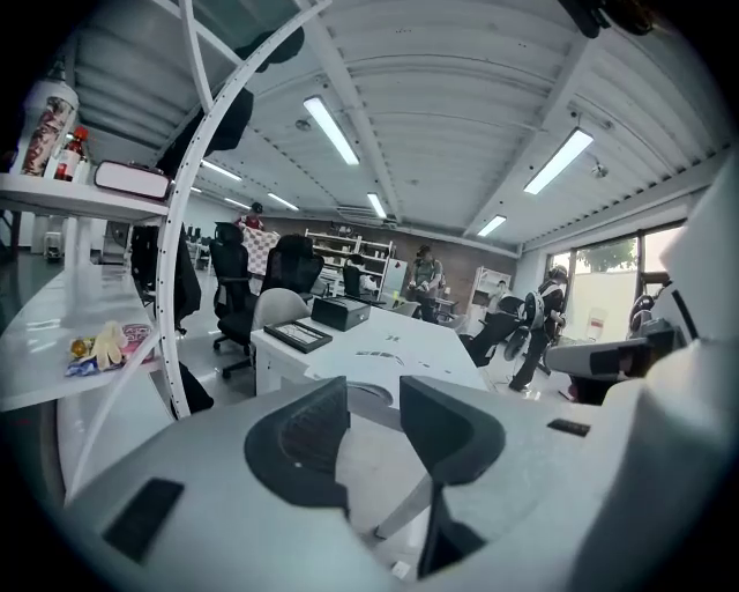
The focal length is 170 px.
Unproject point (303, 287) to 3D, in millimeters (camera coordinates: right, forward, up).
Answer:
(-549, 1326, 36)

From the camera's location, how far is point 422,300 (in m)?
2.35

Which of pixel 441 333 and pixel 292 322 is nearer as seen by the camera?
pixel 292 322

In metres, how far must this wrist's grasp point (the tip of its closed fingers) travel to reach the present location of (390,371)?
0.22

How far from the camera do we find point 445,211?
3.69 m

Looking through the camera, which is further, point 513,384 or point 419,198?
point 419,198

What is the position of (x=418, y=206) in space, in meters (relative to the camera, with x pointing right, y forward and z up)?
(1.101, 3.839, 2.038)

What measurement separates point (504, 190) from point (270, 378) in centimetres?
331.3

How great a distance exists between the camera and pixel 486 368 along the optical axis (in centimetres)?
219.3

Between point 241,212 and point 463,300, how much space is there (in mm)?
7030

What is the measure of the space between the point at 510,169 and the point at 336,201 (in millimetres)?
4103

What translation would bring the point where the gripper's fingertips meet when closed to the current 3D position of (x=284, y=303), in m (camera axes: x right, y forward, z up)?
(-0.455, 0.722, -0.006)

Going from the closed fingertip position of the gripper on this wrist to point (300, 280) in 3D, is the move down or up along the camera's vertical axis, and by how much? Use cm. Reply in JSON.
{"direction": "up", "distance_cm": 14.4}

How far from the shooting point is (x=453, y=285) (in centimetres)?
447.9

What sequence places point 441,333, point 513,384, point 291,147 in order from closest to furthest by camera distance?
point 441,333, point 513,384, point 291,147

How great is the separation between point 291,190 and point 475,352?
517.3 cm

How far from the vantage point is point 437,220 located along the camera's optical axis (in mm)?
4296

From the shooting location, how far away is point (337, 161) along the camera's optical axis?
2.68 meters

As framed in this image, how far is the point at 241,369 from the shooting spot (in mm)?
1140

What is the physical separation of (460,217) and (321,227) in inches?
146.29

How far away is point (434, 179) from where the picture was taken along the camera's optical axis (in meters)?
2.66

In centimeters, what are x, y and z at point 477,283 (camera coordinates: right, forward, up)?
(283.2, 428.1, 21.5)

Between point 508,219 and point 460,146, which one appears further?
point 508,219

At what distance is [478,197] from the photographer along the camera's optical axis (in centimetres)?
273.7

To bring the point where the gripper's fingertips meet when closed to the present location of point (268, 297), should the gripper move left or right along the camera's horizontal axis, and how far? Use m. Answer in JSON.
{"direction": "left", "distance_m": 0.498}

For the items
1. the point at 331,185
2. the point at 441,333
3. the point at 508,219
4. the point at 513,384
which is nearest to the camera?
the point at 441,333

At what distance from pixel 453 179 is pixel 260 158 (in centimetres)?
370.6
